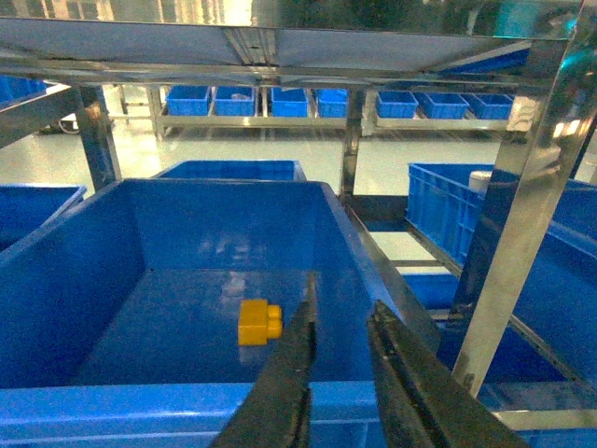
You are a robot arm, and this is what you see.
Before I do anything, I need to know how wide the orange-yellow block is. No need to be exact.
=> about 57mm
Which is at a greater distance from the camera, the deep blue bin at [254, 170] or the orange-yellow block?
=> the deep blue bin
